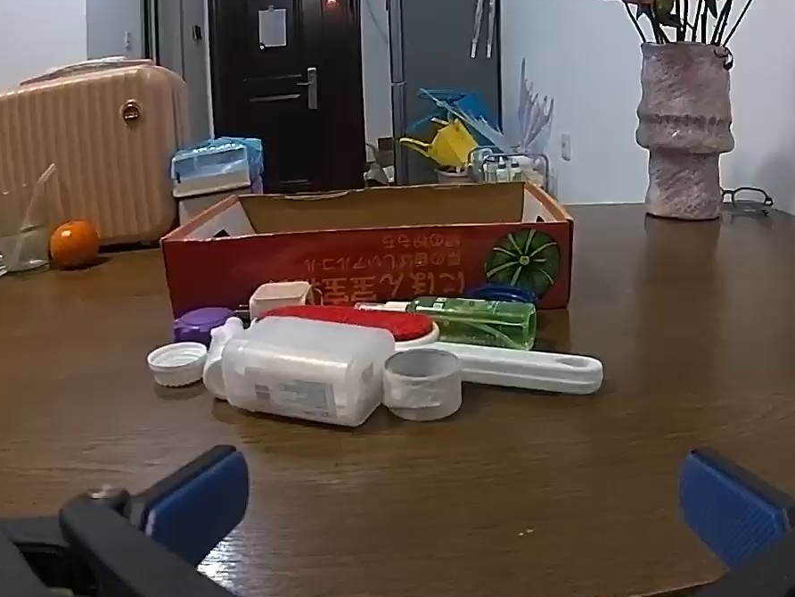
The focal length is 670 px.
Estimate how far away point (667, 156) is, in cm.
84.8
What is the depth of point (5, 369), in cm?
41.7
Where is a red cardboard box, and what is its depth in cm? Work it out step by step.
Pixel: (437, 237)
Edges: (163, 252), (571, 244)
Apparent span = sqrt((571 - 163)^2 + (252 - 244)^2) = 408 px
True span ≈ 32.4 cm
Depth = focal length * true span / apparent span = 670 * 32.4 / 408 = 53.2 cm
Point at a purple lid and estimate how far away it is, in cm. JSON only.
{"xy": [194, 327], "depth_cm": 46.1}
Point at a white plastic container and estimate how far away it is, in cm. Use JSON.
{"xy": [313, 370], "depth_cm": 34.0}
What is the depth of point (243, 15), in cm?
453.0
